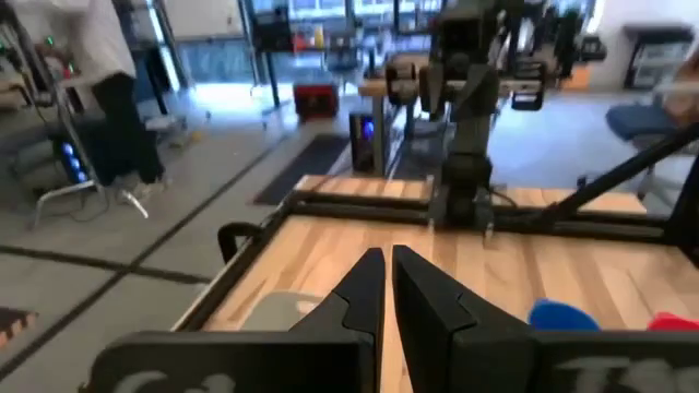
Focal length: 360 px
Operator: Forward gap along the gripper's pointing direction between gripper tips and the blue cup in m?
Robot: approx. 0.277 m
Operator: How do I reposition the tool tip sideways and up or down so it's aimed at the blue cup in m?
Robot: right: 0.247 m / down: 0.238 m
